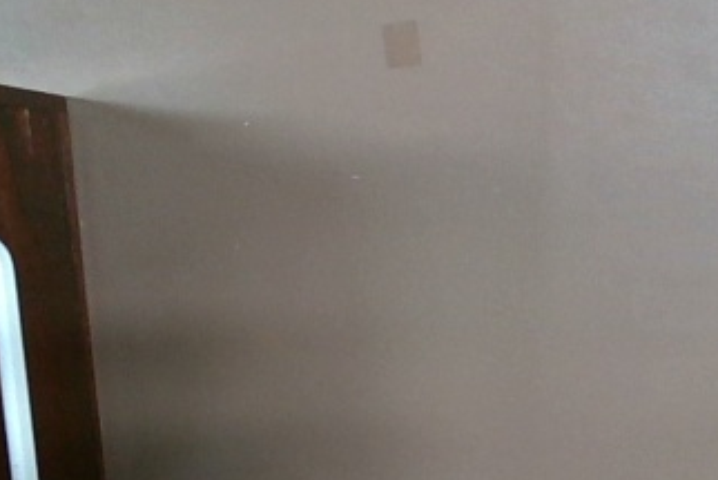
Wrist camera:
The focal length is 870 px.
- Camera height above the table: 58.9 cm.
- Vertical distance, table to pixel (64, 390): 4.5 cm.
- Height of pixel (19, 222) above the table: 7.1 cm.
